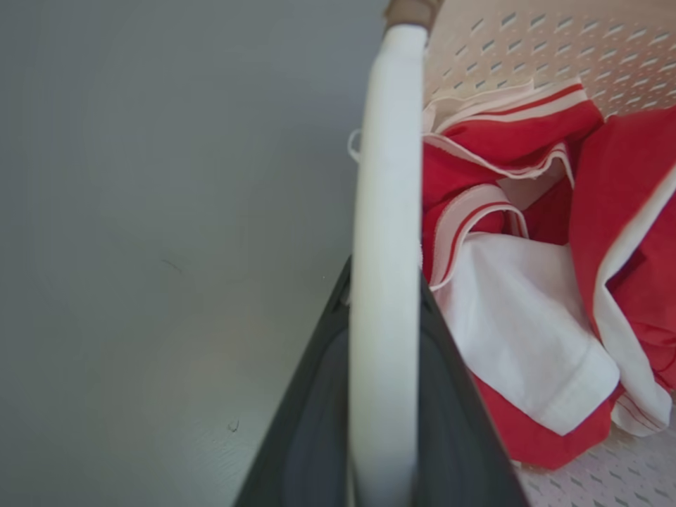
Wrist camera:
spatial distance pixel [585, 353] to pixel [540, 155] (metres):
0.089
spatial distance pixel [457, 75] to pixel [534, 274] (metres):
0.096
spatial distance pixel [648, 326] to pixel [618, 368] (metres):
0.022
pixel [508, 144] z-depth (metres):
0.141
